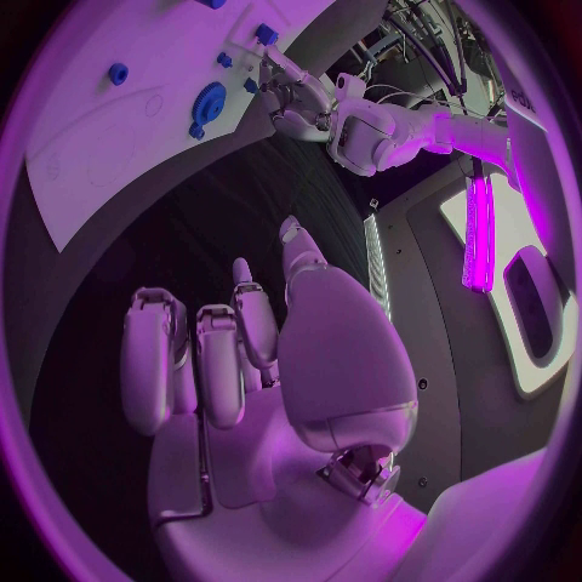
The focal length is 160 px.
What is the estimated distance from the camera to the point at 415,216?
1.967m

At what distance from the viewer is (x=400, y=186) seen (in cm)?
244.9

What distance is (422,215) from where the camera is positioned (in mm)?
1857

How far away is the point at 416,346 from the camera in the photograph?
116.6 cm

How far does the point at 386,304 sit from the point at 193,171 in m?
1.923

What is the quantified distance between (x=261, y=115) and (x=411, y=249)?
2.200 metres

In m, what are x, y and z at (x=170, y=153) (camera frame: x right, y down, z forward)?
(-0.183, -0.173, 0.183)

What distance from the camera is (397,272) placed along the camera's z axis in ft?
5.807

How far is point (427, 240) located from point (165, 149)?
2488 mm

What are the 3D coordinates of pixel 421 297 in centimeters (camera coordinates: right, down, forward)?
(139.7, 5.5, 135.4)

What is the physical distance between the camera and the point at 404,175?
232.7 cm

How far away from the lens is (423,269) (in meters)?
1.473

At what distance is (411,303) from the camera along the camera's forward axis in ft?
4.626

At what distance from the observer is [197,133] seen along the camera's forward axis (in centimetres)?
19.0

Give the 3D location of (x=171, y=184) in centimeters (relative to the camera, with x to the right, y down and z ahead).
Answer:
(-23.8, -17.6, 26.2)
